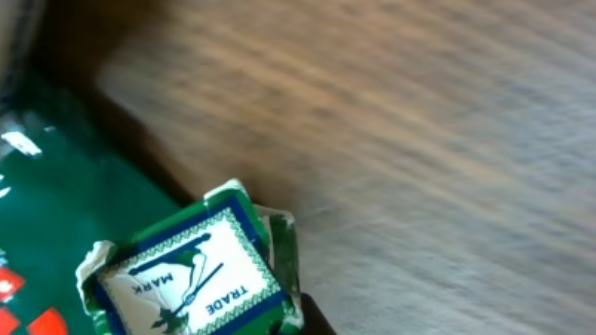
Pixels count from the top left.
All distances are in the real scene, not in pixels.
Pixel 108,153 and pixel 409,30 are 6.2 centimeters apart.
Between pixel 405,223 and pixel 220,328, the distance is 5.3 centimeters.
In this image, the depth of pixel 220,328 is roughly 6.9 centimeters.
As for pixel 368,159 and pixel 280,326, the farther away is pixel 368,159.
